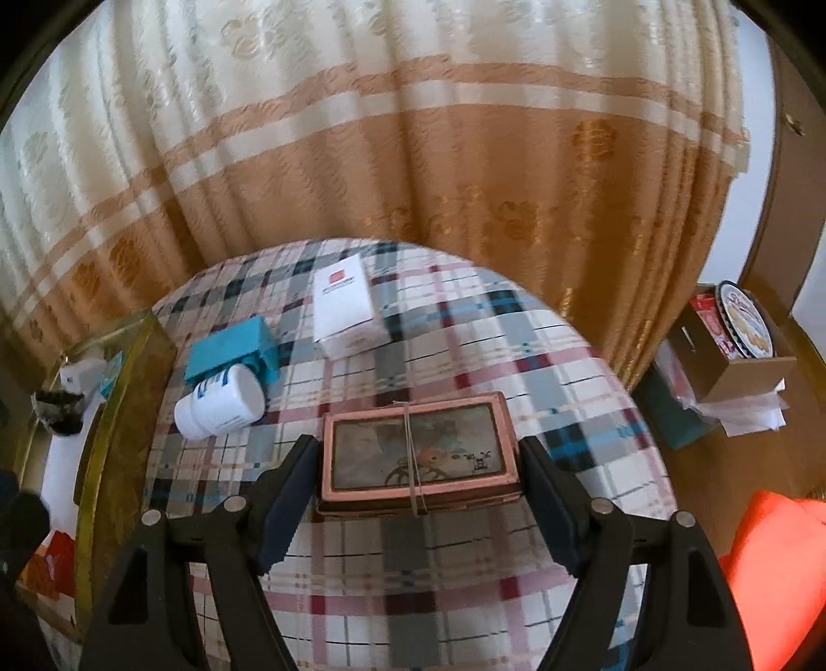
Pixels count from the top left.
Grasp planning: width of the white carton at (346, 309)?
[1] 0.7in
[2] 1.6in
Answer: [2]
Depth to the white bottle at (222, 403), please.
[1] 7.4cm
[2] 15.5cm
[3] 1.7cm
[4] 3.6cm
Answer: [2]
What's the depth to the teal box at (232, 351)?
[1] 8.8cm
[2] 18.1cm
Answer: [2]
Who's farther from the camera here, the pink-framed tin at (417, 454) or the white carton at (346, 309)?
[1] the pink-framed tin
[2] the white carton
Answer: [2]
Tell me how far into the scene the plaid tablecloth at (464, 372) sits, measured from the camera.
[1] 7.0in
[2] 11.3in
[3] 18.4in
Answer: [1]
